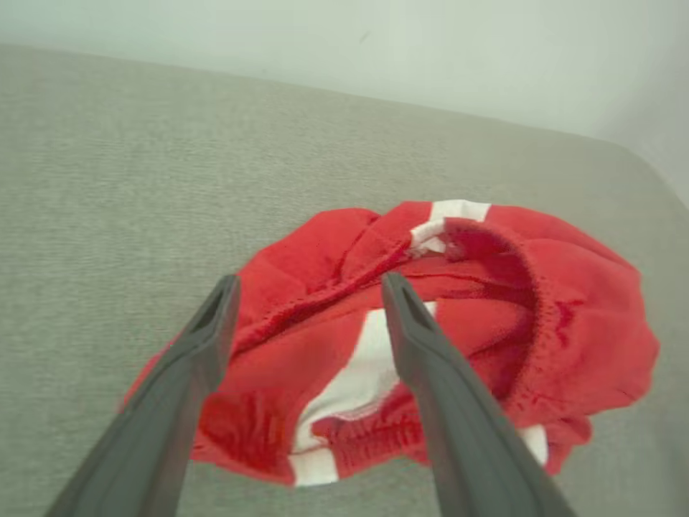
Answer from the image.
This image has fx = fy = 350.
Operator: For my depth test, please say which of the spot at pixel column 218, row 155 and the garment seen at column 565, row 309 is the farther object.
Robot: spot at pixel column 218, row 155
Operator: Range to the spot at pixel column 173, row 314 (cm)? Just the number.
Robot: 16.9
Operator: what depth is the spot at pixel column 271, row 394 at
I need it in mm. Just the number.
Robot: 146
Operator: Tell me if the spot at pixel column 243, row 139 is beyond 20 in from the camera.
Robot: nope
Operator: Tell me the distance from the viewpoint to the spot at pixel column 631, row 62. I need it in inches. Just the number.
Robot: 23.3
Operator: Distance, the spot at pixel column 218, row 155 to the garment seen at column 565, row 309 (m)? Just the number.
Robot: 0.227
